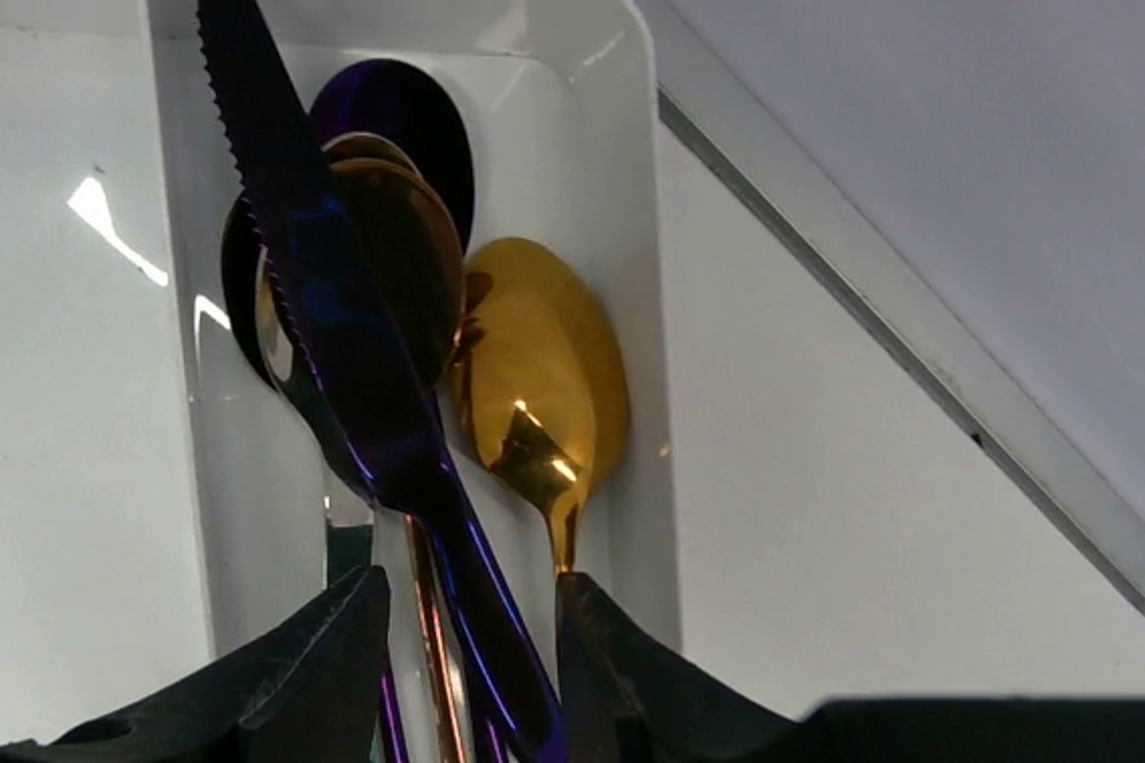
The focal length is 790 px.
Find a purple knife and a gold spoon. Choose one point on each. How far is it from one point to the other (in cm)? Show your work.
Purple knife: at (366, 384), depth ≈ 14.9 cm
Gold spoon: at (544, 384), depth ≈ 18.6 cm
Offset in the image plane ≈ 3.6 cm
Depth offset = 18.6 - 14.9 = 3.7 cm
Distance = sqrt(offset in the image plane^2 + depth offset^2) = sqrt(3.6^2 + 3.7^2) = 5.2 cm
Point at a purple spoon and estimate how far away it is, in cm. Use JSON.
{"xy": [396, 105], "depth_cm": 16.7}
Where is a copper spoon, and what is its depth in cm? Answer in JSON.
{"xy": [400, 243], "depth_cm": 16.2}
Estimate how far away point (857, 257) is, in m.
0.228
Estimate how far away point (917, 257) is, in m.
0.227
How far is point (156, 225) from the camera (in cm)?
17.2
